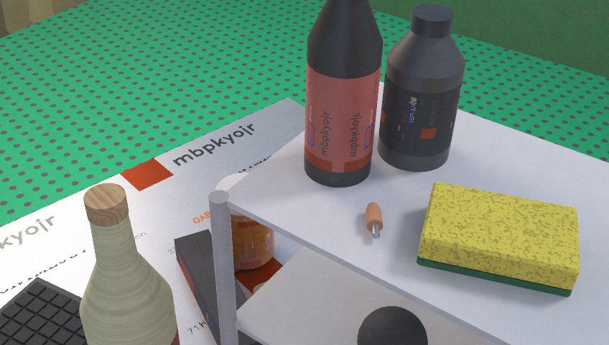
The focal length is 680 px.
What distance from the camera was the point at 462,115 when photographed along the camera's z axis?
2.003ft

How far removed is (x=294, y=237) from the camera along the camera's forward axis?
484 millimetres

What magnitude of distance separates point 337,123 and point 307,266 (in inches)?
8.18

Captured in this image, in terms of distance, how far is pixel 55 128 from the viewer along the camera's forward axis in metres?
2.697

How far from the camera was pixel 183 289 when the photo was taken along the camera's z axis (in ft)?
2.707

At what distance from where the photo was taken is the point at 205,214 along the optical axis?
0.934m

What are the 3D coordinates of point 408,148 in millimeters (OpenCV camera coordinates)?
(82, -19, 530)

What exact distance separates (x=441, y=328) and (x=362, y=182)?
16.3cm

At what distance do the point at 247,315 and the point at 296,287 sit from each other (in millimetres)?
55

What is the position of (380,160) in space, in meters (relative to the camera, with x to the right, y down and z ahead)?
(0.062, -0.010, 0.554)

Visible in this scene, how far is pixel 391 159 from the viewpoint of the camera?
1.790 ft

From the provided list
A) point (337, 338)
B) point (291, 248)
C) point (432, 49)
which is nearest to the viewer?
point (432, 49)

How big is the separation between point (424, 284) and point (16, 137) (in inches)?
98.74

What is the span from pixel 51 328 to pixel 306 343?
0.331 metres

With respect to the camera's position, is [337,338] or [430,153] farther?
[337,338]

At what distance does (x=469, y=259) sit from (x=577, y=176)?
158 mm

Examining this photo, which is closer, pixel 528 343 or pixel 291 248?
pixel 528 343

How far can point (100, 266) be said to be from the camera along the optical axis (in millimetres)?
522

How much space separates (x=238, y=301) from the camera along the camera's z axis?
0.763 meters

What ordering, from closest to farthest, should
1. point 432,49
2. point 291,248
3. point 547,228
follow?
point 547,228 < point 432,49 < point 291,248

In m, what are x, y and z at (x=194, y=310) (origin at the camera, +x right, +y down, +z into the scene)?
(-0.130, 0.162, 0.800)

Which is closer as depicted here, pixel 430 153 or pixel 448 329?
pixel 430 153

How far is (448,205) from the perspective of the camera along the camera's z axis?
0.472 metres
